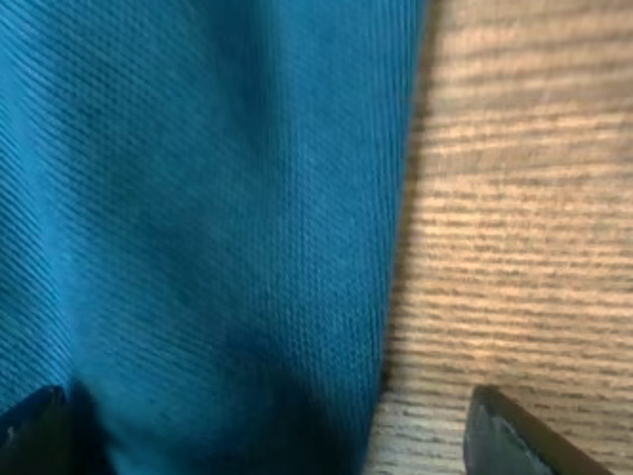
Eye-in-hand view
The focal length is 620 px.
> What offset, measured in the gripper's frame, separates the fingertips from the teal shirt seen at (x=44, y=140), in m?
left: 0.034, up: 0.039 and forward: 0.018
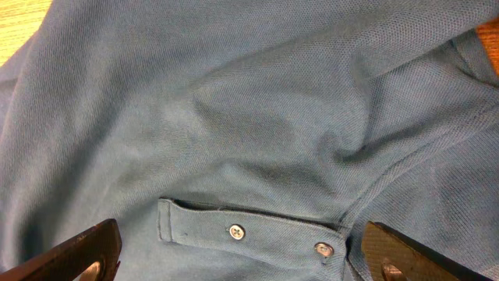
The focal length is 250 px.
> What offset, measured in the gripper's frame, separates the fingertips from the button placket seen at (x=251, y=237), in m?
right: 0.003, down: 0.074 and forward: 0.070
